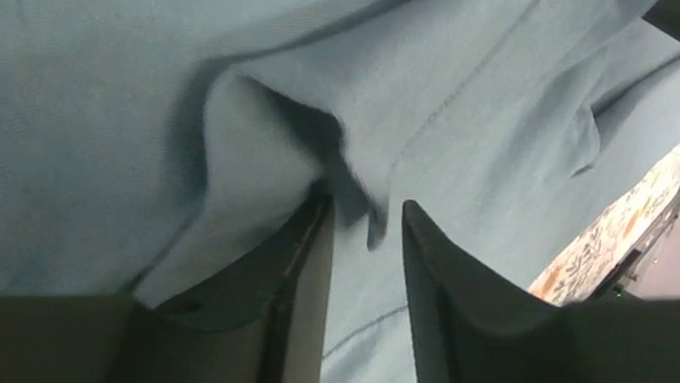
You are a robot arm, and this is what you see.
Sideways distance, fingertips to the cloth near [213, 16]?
left: 3.0 cm
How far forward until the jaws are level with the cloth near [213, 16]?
approximately 0.5 cm
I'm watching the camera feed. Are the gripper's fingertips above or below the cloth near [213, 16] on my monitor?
below
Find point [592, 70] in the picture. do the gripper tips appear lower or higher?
lower
